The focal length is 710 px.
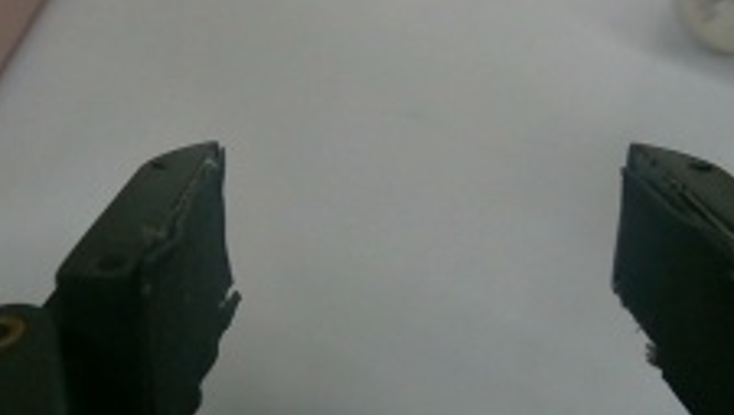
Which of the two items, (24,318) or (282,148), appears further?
(282,148)

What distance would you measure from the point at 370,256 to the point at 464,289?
2.6cm

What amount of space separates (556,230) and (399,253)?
0.138ft

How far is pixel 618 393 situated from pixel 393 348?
0.190 feet

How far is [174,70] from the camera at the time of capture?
19.5cm

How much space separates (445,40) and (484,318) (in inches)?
3.03

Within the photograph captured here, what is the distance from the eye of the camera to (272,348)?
183 millimetres

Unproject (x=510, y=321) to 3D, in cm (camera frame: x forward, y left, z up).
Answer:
(18.6, -3.7, -2.9)

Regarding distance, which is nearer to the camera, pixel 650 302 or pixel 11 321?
pixel 11 321

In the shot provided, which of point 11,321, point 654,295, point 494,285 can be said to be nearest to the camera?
point 11,321

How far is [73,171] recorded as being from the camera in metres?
0.19

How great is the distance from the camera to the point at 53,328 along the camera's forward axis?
6.9 cm

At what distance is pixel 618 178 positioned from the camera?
0.19 metres

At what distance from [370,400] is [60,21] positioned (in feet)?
0.44

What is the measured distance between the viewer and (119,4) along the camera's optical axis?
198mm

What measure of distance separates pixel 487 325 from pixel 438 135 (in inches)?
2.03

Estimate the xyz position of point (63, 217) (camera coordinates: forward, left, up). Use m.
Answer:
(0.187, 0.080, -0.002)

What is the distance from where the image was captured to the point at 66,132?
0.627 feet

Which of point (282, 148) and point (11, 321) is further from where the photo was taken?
point (282, 148)

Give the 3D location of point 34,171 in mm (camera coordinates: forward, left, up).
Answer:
(189, 89, 10)

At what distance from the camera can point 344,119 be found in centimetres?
19.4

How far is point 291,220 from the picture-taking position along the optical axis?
189mm

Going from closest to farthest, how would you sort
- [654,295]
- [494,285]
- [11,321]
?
[11,321] < [654,295] < [494,285]
